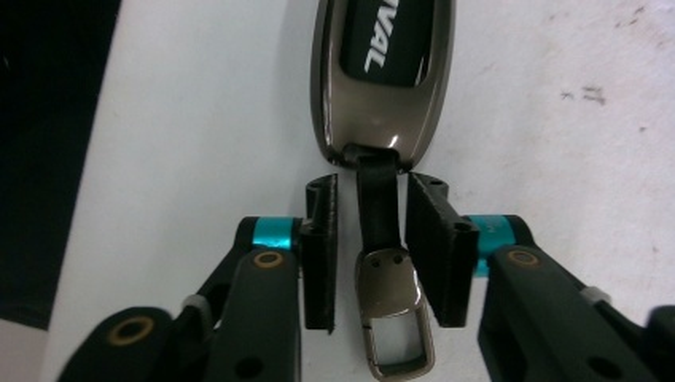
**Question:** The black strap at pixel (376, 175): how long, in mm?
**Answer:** ~28 mm

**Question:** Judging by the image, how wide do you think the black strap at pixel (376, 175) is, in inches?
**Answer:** ~0.4 in

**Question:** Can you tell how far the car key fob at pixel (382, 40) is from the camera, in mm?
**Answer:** ~102 mm

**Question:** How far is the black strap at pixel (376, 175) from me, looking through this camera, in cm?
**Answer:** ~9.8 cm

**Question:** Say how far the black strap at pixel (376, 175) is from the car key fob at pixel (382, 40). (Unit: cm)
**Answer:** ~4.0 cm

